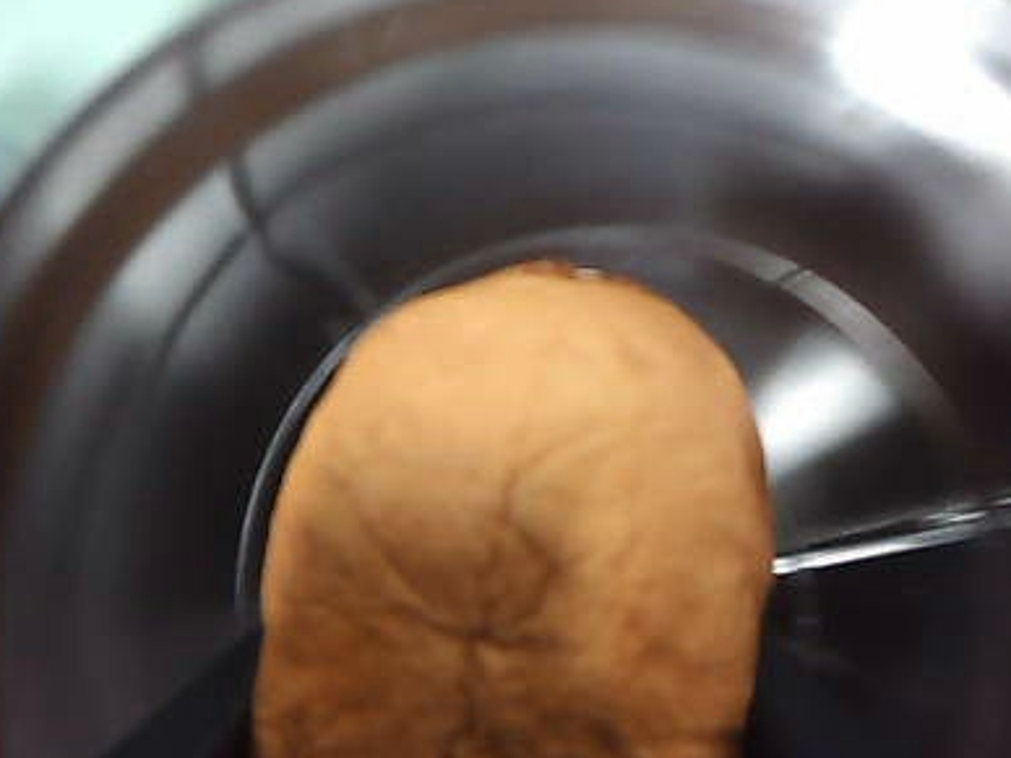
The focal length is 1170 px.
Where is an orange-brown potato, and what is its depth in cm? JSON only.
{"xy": [519, 579], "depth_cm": 10.0}
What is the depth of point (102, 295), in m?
0.14
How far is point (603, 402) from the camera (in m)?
0.10
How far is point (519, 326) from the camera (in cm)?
10.5
